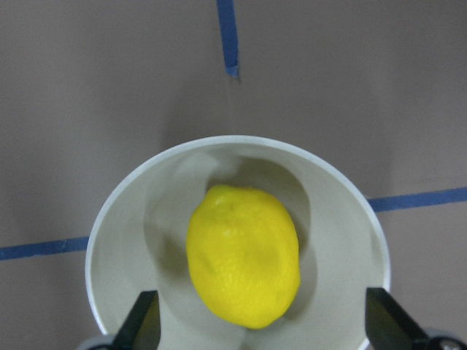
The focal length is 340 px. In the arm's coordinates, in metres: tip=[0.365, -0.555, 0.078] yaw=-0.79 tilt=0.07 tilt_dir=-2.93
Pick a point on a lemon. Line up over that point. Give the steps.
Lemon: at (242, 255)
Spot straight below the gripper: (258, 274)
Offset right in the picture ~ -0.008 m
Offset up in the picture ~ 0.011 m
Picture right, in the arm's axes = (cos(yaw), sin(yaw)) = (cos(-0.79), sin(-0.79)) = (0.704, -0.710)
Picture up, in the arm's axes = (-sin(yaw), cos(yaw)) = (0.710, 0.704)
Move = offset right * picture right + offset up * picture up = -0.008 * (0.704, -0.710) + 0.011 * (0.710, 0.704) = (0.002, 0.013) m
Goal = tip + move = (0.365, -0.555) + (0.002, 0.013) = (0.367, -0.542) m
Length of the move = sqrt(0.002**2 + 0.013**2) = 0.013 m
Already lined up (within 0.02 m)? 0.013 < 0.02, so yes
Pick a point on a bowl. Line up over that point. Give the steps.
Bowl: at (117, 219)
Spot straight below the gripper: (258, 274)
Offset right in the picture ~ -0.072 m
Offset up in the picture ~ 0.033 m
Picture right, in the arm's axes = (cos(yaw), sin(yaw)) = (cos(-0.79), sin(-0.79)) = (0.704, -0.710)
Picture up, in the arm's axes = (-sin(yaw), cos(yaw)) = (0.710, 0.704)
Move = offset right * picture right + offset up * picture up = -0.072 * (0.704, -0.710) + 0.033 * (0.710, 0.704) = (-0.027, 0.074) m
Goal = tip + move = (0.365, -0.555) + (-0.027, 0.074) = (0.338, -0.481) m
Length of the move = sqrt((-0.027)**2 + 0.074**2) = 0.079 m
Already lined up (within 0.02 m)? 0.079 >= 0.02, so no
